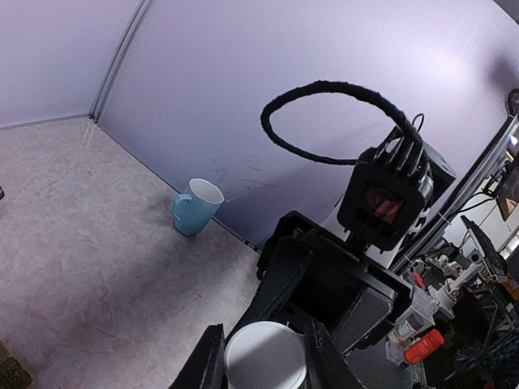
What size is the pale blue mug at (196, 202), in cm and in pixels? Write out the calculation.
Physical size ≈ 12.6 cm
Opposite edges: (176, 229), (212, 184)
Size in pixels = sqrt((212 - 176)^2 + (229 - 184)^2) = 58 px
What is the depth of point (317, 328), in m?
0.086
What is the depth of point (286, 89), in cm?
67.1
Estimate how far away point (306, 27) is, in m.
0.610
